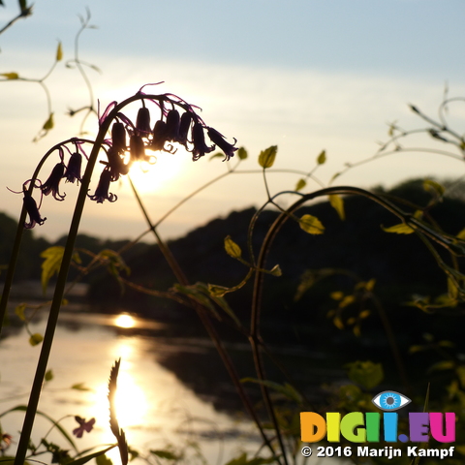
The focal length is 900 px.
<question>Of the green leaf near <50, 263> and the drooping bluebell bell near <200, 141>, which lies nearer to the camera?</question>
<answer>drooping bluebell bell</answer>
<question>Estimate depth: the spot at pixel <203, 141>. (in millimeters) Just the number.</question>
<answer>383</answer>
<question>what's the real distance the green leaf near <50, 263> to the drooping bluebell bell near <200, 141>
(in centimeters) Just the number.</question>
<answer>18.4</answer>
